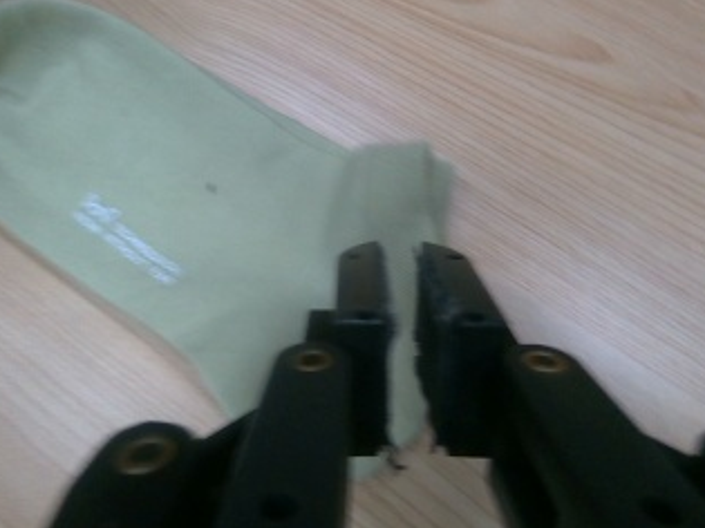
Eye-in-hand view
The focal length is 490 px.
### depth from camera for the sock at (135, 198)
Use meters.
Maybe 0.154m.

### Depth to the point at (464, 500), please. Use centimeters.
It's about 13.7cm away.

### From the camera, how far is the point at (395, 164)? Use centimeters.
Roughly 15.9cm from the viewpoint.

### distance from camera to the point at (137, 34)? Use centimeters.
Looks like 17.2cm.

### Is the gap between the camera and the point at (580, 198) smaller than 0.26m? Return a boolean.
True

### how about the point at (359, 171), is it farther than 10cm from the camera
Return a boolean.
True

